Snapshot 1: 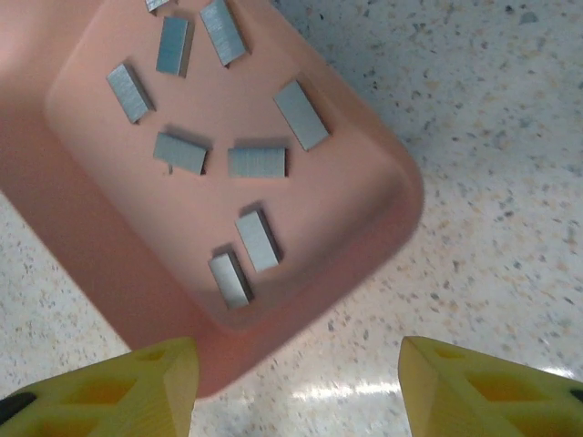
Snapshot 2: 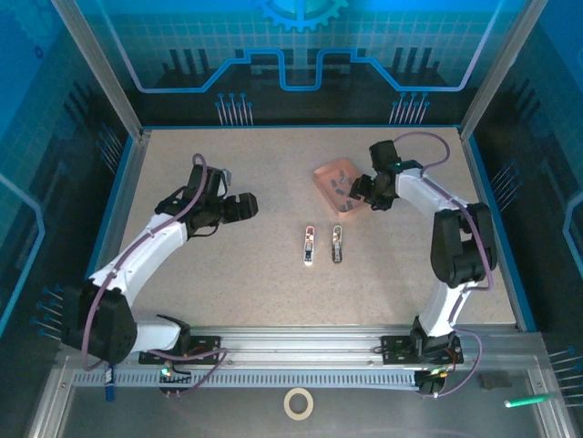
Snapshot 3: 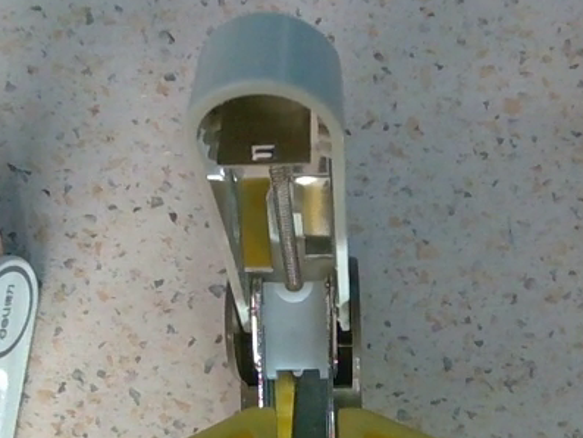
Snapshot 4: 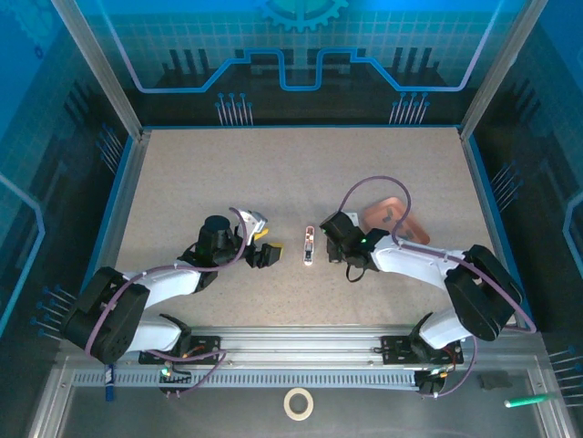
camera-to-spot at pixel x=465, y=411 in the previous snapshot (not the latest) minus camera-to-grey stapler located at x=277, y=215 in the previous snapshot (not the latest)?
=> The spot at pixel x=465, y=411 in the previous snapshot (not the latest) is 3.9 centimetres farther back.
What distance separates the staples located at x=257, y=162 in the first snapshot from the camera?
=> Estimated at 15.8 centimetres.
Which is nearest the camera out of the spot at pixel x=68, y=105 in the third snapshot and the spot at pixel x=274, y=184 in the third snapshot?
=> The spot at pixel x=274, y=184 in the third snapshot is nearer.
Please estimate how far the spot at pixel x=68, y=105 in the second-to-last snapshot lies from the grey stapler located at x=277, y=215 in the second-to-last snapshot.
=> ~8.3 centimetres
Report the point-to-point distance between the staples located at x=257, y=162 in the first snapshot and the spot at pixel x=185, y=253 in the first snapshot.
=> Estimated: 6.2 centimetres.
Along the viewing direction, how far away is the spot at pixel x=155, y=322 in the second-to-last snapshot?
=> 14.1 centimetres from the camera.
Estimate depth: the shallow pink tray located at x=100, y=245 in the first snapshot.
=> The camera is 16.5 centimetres from the shallow pink tray located at x=100, y=245 in the first snapshot.
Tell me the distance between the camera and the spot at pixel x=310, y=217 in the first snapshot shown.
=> Looks like 15.9 centimetres.
